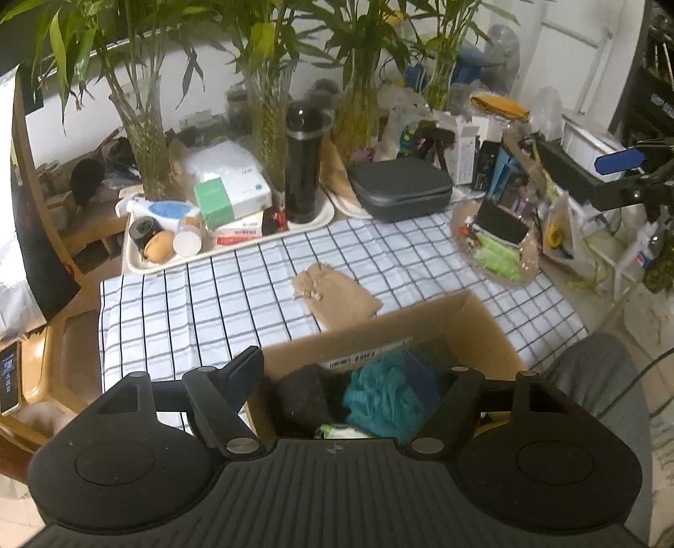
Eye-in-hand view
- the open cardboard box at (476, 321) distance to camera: 12.6 inches.
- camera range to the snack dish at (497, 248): 22.3 inches.
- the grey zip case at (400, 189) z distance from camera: 23.0 inches.
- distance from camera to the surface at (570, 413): 2.4 inches.
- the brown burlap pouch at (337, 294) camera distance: 19.7 inches.
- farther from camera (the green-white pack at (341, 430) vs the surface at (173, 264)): The surface at (173, 264).
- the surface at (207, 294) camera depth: 19.4 inches.
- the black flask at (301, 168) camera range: 20.6 inches.
